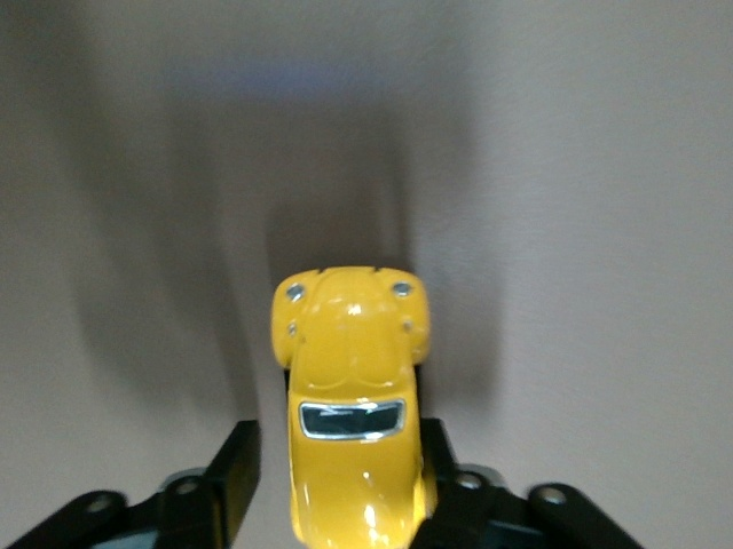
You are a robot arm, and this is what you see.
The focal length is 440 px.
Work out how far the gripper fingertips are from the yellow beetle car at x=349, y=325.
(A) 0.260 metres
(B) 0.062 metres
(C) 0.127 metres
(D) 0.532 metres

B

